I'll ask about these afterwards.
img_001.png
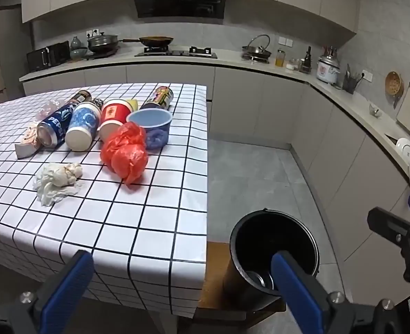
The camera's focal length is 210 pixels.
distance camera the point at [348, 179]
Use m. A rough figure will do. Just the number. 1.15
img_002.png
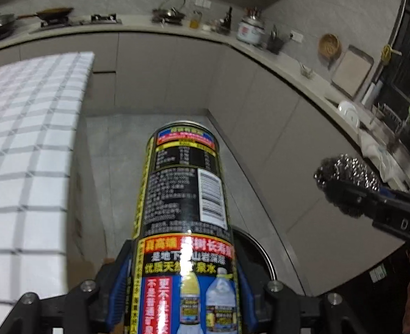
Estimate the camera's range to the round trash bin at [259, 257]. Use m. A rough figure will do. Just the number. 0.39
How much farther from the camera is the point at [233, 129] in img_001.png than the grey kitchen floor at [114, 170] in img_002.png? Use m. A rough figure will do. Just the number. 0.75
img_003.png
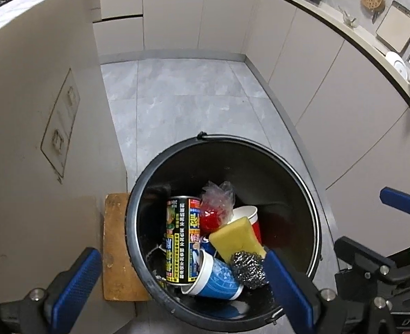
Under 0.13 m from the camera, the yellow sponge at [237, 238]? No.
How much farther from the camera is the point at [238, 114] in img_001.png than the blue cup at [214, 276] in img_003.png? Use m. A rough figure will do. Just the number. 1.65
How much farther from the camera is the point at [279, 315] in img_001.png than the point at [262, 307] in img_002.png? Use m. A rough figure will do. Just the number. 0.80
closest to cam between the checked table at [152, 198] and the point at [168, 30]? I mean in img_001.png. checked table at [152, 198]
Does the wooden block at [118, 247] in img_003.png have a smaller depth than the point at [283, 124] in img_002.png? Yes.
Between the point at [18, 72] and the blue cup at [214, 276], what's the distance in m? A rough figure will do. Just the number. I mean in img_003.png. 0.35
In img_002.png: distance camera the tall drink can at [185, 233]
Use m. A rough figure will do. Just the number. 0.08
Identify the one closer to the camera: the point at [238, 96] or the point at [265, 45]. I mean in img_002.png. point at [238, 96]
